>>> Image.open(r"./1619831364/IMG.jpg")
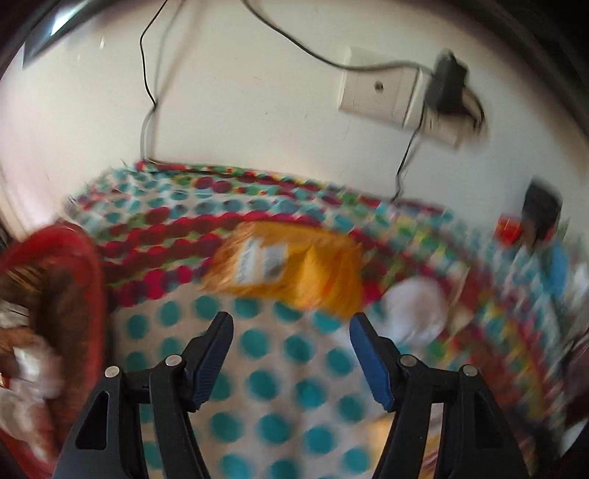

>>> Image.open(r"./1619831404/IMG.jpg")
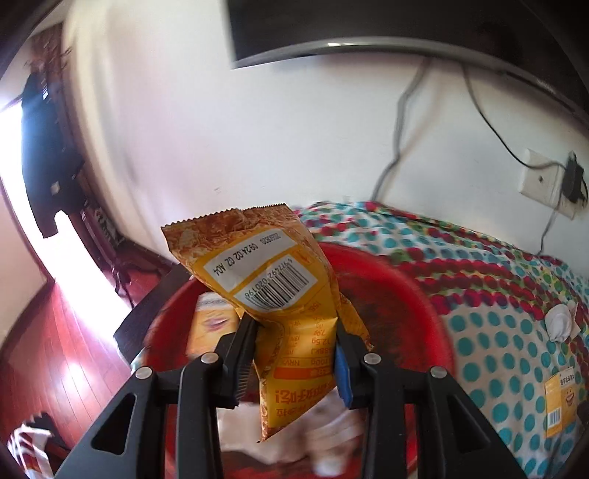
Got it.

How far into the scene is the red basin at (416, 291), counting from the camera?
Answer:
22.4 centimeters
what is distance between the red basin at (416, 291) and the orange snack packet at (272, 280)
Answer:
19.8 centimeters
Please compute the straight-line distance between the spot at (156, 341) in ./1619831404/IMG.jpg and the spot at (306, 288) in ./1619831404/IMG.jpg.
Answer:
21.5 centimeters
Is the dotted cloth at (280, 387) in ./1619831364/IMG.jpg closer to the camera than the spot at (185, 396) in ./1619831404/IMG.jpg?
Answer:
no
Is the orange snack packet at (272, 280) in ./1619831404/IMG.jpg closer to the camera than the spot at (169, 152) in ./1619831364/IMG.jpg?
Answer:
yes
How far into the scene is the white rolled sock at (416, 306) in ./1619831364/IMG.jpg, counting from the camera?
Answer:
15.0 centimeters
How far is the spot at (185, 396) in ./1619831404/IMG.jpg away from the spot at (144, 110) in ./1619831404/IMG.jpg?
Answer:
89.8 centimeters
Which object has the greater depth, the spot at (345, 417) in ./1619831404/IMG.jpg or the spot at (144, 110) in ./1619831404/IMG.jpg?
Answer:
the spot at (144, 110) in ./1619831404/IMG.jpg
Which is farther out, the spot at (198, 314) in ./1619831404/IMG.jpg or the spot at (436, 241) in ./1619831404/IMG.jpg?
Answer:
the spot at (436, 241) in ./1619831404/IMG.jpg
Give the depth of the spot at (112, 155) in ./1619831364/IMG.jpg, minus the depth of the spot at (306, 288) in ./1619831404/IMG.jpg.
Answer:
19.0 centimeters
